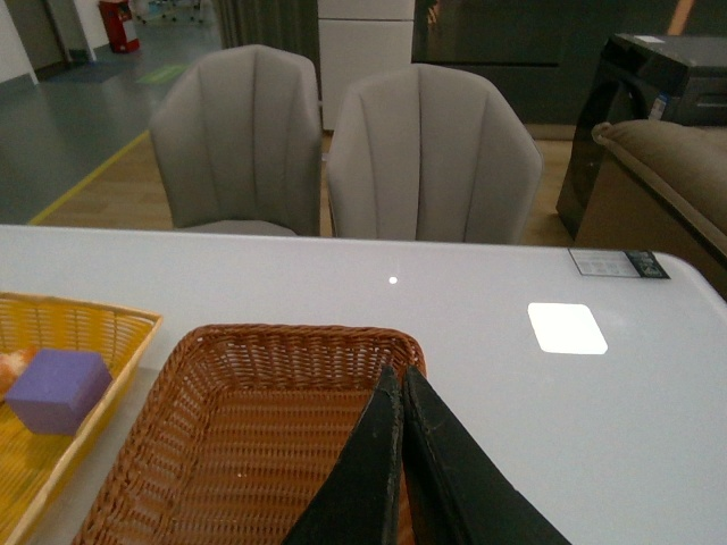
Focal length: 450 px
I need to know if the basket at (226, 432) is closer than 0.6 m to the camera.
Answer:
Yes.
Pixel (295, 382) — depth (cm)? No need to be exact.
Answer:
Its depth is about 48 cm.
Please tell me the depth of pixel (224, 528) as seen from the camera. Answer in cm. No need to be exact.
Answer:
Estimated at 36 cm.
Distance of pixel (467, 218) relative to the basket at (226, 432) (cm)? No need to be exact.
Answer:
Around 76 cm.
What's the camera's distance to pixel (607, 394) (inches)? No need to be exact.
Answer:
Looks like 20 in.
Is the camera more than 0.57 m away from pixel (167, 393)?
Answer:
No.
